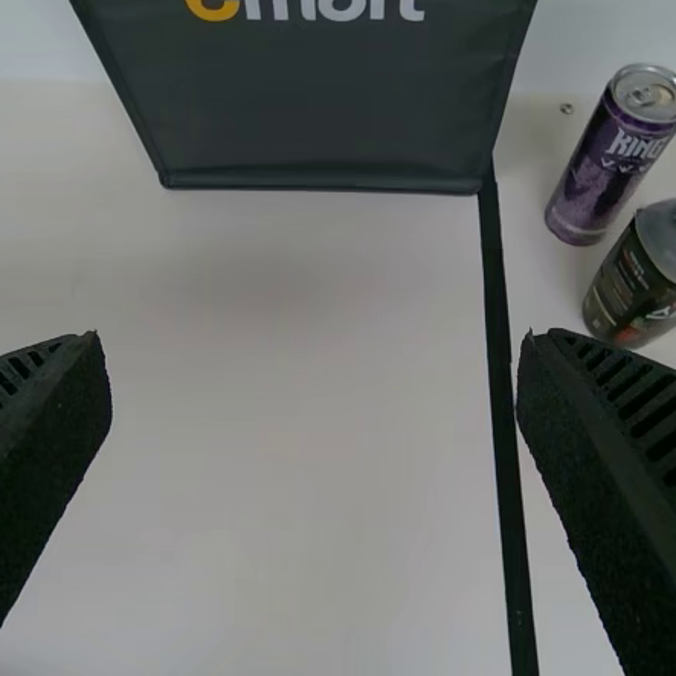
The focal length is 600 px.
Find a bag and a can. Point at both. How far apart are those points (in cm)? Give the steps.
Bag: at (313, 66), depth ~ 42.1 cm
Can: at (646, 103), depth ~ 39.7 cm
Gap across the image ~ 22.6 cm
Depth gap = 42.1 - 39.7 = 2.4 cm
Total distance = sqrt(gap across the image**2 + depth gap**2) = sqrt(22.6**2 + 2.4**2) = 22.7 cm
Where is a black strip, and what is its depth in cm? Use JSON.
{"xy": [496, 298], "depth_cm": 50.2}
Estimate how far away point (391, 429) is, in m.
0.452
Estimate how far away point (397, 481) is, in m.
0.435
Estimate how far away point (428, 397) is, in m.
0.464
